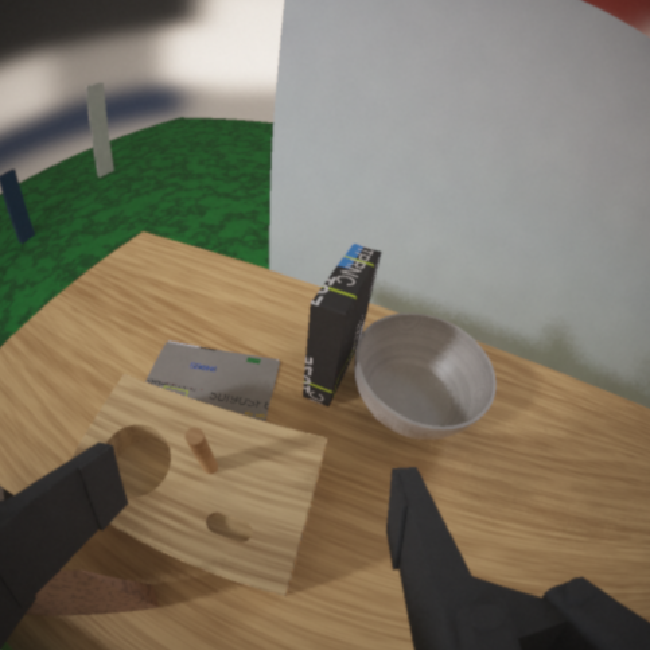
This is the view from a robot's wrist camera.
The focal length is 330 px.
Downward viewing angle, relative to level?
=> 44 degrees.
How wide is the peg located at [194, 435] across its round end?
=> 7 millimeters.
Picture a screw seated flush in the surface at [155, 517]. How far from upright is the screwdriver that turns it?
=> 0 degrees.
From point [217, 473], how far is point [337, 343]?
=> 82 millimeters.
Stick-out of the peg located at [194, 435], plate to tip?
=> 30 millimeters.
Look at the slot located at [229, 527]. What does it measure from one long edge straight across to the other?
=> 9 millimeters.
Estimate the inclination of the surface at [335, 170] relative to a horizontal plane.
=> 90 degrees.
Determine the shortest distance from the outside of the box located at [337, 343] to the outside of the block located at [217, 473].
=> 40 millimeters.
